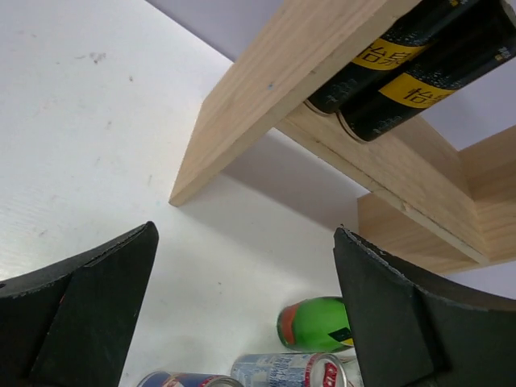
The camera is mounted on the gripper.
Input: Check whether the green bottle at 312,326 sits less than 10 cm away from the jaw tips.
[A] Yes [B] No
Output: B
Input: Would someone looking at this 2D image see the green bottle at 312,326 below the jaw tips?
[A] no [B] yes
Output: B
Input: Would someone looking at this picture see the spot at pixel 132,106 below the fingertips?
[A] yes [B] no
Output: B
